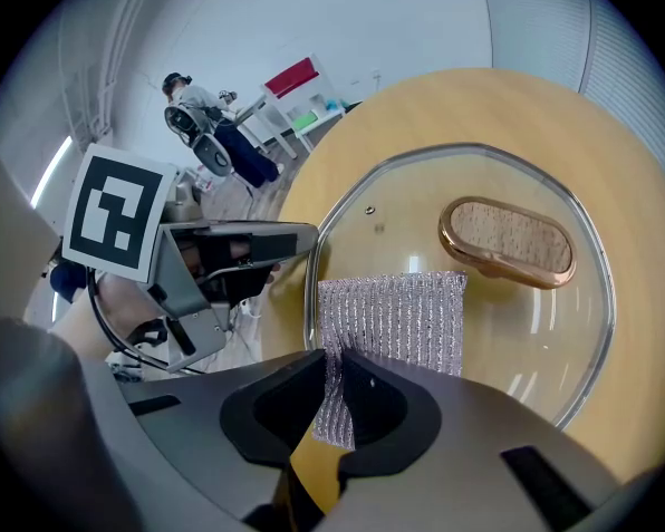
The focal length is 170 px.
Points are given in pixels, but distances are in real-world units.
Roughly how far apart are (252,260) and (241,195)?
7.944ft

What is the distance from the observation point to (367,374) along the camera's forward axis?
0.251 ft

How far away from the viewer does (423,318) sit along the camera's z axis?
4.02 inches

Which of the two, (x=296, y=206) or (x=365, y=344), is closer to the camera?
(x=365, y=344)

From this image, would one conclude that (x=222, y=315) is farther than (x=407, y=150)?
No

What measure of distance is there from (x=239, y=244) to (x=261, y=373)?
97 millimetres

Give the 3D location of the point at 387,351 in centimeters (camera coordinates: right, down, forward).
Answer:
(3.7, 5.8, 10.4)

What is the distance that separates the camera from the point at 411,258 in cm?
14.2

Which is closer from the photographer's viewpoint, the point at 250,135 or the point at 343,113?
the point at 343,113

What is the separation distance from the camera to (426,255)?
0.448ft

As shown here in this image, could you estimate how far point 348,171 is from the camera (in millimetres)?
217

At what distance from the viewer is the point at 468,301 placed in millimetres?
110

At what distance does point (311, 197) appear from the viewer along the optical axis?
23.1 cm

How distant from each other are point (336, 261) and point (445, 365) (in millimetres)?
133

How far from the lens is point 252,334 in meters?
1.164

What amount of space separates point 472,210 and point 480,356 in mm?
107

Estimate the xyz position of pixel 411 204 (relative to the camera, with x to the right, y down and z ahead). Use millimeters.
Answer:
(80, -63, 158)

